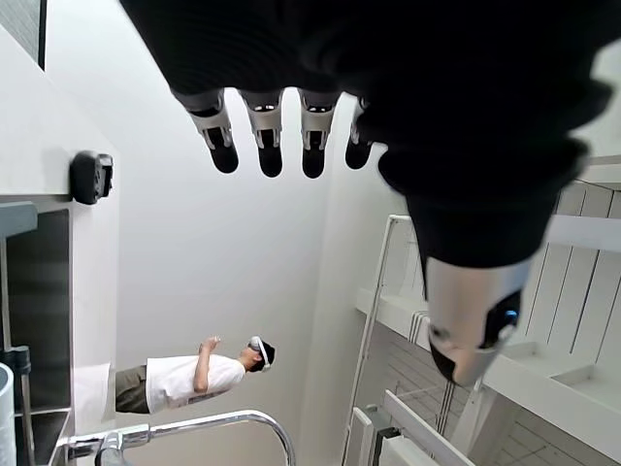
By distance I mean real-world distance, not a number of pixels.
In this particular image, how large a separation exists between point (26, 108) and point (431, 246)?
47.8cm

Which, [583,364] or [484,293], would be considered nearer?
[484,293]

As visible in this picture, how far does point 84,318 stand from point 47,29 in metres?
2.59

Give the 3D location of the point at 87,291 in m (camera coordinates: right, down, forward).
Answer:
(-0.550, 0.102, 0.741)

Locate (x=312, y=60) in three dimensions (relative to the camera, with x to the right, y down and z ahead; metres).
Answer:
(0.000, -0.031, 0.050)

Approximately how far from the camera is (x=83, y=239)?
0.67m

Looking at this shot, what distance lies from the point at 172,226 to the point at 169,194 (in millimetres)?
249

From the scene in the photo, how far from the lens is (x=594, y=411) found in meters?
1.18

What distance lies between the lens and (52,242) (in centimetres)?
48.5

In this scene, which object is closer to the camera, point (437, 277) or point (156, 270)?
point (437, 277)

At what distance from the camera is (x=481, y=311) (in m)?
0.06

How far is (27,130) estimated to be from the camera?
0.35 meters

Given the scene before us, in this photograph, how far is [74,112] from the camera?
0.52 meters

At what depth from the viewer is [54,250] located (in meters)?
0.49

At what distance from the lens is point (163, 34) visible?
0.06 metres

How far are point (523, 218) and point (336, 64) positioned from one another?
4.1cm

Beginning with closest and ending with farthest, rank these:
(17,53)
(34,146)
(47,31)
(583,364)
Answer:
(17,53), (34,146), (583,364), (47,31)

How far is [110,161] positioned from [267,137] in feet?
1.90

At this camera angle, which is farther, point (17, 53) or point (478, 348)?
point (17, 53)

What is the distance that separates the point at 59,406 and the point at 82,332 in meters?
0.22

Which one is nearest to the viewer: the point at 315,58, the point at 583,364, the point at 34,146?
the point at 315,58

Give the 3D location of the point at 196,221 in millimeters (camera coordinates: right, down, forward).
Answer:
(-929, -221, 2391)

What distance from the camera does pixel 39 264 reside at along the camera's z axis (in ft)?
1.55
